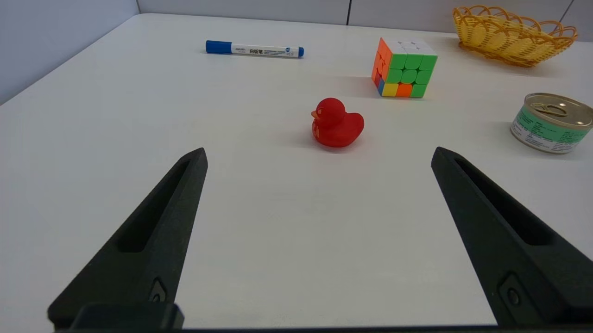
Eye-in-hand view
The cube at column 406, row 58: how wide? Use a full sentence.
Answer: From the image, the width of the cube at column 406, row 58 is estimated at 7.4 cm.
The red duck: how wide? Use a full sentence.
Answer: From the image, the width of the red duck is estimated at 4.7 cm.
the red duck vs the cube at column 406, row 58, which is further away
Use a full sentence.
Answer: Of the two, the red duck and the cube at column 406, row 58, the farther is the cube.
